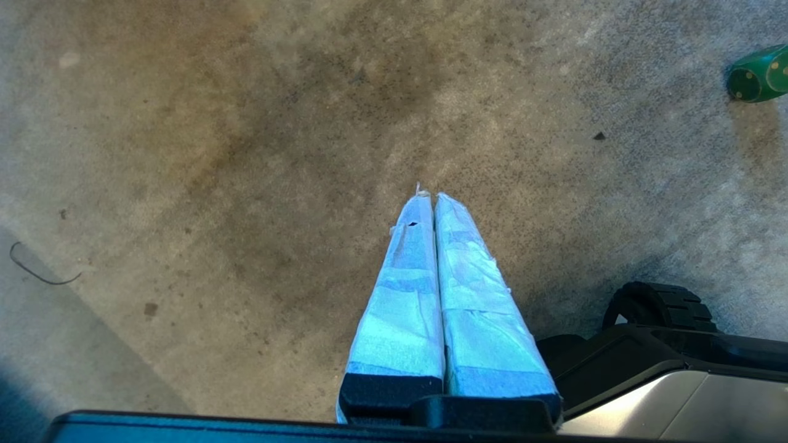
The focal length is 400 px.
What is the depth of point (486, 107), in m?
0.502
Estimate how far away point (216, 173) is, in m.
0.526
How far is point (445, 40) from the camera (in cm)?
48.4
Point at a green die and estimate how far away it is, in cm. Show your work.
Location: (758, 82)
Edges: (753, 52), (766, 100)
Size in pixels = sqrt((766 - 753)**2 + (100 - 52)**2) = 50 px
Physical size ~ 5.7 cm
Distance = focal length * physical size / size in pixels = 400 * 5.7 / 50 = 45.6 cm
